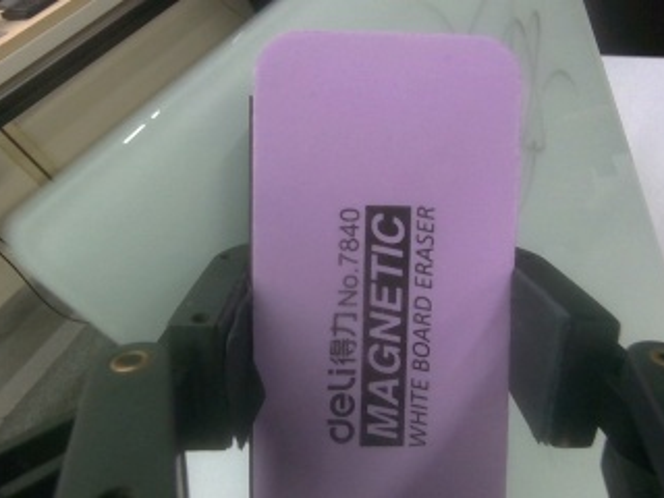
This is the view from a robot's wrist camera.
Input: Tell me if the spot at (150, 316) is nearer to the camera than 0.12 m. Return a boolean.
Output: true
Input: Give a pixel on a purple magnetic whiteboard eraser, and its distance along the optical axis in meters. If something is missing from the image, reply n/a.
Output: (382, 247), 0.086 m
